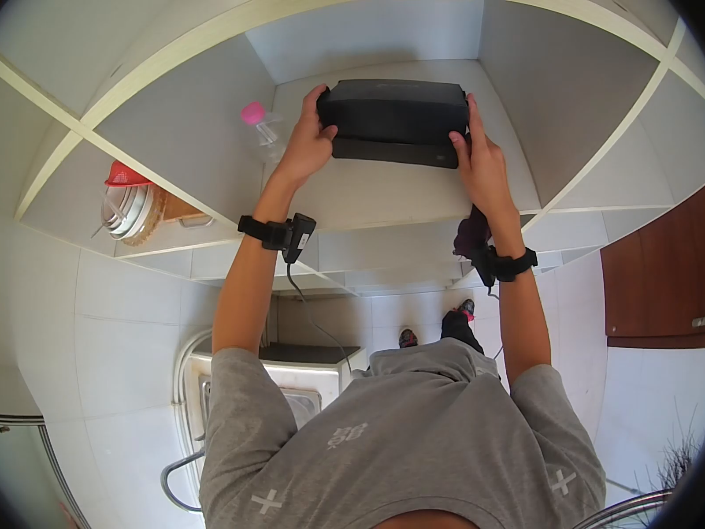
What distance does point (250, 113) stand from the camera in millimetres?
293

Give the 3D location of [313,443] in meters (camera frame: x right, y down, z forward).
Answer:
(-0.042, 0.207, 0.261)

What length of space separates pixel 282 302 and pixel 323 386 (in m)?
0.915

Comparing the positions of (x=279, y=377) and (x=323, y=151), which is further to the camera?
(x=279, y=377)

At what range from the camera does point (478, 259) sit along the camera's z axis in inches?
15.12

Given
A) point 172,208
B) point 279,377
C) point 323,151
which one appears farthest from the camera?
point 279,377

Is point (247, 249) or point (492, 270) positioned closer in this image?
point (247, 249)

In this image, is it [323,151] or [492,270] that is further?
[492,270]

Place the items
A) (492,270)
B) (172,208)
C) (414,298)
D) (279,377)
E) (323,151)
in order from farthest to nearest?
(414,298) > (279,377) > (172,208) > (492,270) > (323,151)

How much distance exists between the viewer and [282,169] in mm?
310

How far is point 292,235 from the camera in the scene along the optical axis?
14.40 inches

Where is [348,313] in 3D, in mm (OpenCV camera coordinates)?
(-19, 273, 1509)

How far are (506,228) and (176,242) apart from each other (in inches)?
23.32

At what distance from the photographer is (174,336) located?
2.572 feet

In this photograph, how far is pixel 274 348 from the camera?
155.4 centimetres

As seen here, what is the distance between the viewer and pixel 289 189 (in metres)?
0.321

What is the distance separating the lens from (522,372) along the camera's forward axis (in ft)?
1.047

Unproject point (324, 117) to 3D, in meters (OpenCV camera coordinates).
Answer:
(-0.038, -0.206, 0.342)

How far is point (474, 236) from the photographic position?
1.296 ft

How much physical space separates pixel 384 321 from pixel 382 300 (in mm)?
117

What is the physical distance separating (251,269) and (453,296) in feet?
4.359

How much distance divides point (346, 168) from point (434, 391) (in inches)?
14.72

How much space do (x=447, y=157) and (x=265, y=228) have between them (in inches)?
10.67
